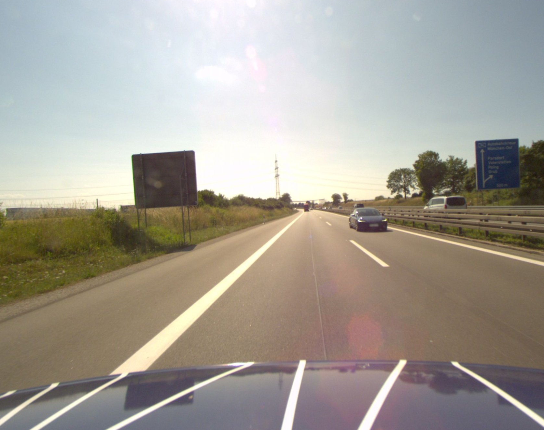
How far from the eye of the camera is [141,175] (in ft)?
56.0

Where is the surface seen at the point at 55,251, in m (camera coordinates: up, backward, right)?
(-1.16, -10.45, -6.92)

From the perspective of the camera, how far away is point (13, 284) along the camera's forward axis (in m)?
8.02

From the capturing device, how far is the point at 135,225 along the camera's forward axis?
58.5 feet

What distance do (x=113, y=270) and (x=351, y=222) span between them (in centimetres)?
1614

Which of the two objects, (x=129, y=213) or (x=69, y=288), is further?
(x=129, y=213)

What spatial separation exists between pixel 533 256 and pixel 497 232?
5.95 ft

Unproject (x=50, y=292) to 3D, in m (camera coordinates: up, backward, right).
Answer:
(-1.71, -7.14, -4.81)

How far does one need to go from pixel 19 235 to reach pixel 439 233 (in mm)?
16846

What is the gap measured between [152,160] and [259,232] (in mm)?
8066

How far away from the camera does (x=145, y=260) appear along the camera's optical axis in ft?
36.9

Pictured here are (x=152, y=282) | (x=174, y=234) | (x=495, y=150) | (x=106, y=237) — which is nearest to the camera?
(x=152, y=282)

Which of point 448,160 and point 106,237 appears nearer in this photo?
point 106,237

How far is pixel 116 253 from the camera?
12.5m

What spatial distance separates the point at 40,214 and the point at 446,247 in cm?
1423

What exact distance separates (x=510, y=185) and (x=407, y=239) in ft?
98.5

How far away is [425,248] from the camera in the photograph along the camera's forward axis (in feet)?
34.2

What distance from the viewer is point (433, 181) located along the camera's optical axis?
53.3 meters

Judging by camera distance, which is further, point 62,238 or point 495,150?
point 495,150

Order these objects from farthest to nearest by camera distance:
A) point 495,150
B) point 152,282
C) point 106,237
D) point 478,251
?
1. point 495,150
2. point 106,237
3. point 478,251
4. point 152,282

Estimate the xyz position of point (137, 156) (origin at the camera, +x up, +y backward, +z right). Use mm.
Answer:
(3197, -17007, -7151)

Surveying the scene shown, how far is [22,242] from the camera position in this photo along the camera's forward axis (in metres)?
10.0

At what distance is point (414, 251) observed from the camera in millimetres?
9911
